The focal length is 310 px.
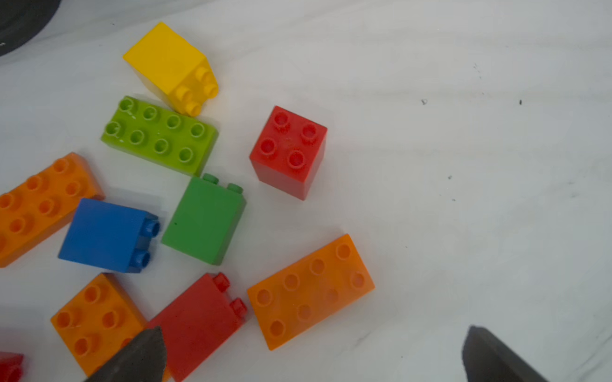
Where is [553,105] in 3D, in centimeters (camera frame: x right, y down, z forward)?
(17.4, -5.6, 21.1)

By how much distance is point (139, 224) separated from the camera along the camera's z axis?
0.175 m

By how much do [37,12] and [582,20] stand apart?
0.401 metres

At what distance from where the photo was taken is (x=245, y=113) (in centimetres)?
20.8

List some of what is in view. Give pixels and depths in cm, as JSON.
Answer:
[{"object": "yellow brick", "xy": [171, 66], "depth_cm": 18.0}]

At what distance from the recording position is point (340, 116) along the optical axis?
20.8cm

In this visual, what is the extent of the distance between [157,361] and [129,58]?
0.157m

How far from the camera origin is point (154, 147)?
188 millimetres

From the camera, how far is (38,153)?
0.201m

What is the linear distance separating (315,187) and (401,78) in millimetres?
97

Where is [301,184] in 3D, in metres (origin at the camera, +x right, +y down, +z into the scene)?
(-0.002, -0.004, 0.165)

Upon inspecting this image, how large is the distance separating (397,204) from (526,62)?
0.145m

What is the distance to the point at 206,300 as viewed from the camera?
0.546 feet

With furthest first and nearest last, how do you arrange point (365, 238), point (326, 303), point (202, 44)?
point (202, 44) > point (365, 238) > point (326, 303)

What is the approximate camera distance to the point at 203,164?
19.4cm

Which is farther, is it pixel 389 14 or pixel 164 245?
pixel 389 14

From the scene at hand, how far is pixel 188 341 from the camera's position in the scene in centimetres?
16.2

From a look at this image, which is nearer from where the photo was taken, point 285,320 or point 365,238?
point 285,320
